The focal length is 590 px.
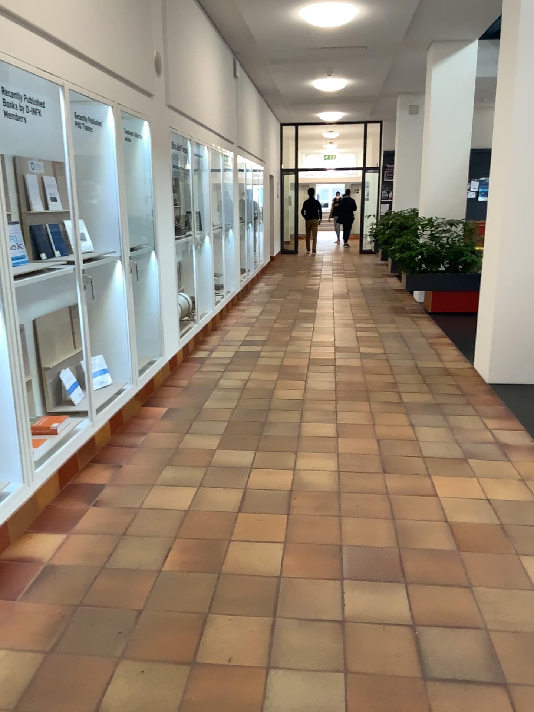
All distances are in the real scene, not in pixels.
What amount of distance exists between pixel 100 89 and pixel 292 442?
249cm

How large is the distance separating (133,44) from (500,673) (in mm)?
4317

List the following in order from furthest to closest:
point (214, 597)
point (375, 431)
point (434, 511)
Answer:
point (375, 431)
point (434, 511)
point (214, 597)

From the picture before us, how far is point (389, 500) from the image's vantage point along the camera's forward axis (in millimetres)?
3023

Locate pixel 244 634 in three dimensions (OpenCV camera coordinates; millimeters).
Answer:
(-75, 1015, 2096)

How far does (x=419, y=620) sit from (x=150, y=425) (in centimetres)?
241

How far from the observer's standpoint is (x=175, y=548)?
2637mm

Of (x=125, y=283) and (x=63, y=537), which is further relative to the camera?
(x=125, y=283)

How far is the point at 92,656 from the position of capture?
6.61 feet

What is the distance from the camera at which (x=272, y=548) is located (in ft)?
8.64

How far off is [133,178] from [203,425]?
2043 mm

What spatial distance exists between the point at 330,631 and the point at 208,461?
1.58 meters

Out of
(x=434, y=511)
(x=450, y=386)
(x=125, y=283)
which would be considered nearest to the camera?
(x=434, y=511)

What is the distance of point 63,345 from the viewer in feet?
12.5

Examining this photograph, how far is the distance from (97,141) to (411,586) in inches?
132

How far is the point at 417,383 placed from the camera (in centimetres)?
489

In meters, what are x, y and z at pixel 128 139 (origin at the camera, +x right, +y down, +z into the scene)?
(-1.06, -1.60, 4.52)

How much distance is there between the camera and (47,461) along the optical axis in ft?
10.3

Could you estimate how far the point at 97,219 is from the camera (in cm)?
410

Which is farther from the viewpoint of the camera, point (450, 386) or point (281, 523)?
point (450, 386)

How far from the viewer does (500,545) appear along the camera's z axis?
261 cm

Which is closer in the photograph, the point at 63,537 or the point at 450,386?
the point at 63,537

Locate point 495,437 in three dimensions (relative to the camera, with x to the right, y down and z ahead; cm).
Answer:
(148, 57, 381)
